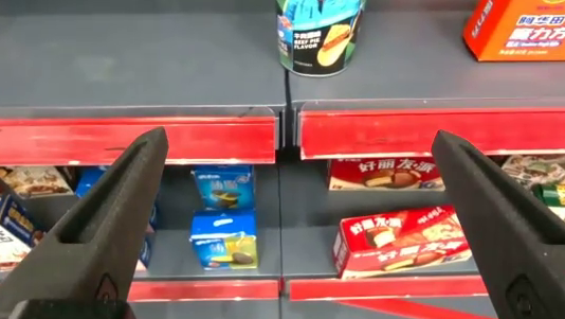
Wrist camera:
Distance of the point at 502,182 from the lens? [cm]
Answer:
9.4 centimeters.
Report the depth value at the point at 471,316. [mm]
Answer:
637 millimeters.
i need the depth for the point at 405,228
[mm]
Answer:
525 millimeters.
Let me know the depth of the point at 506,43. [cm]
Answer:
27.7 centimeters.
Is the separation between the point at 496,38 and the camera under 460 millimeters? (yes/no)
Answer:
Yes.
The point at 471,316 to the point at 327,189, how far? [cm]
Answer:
34.6 centimeters.
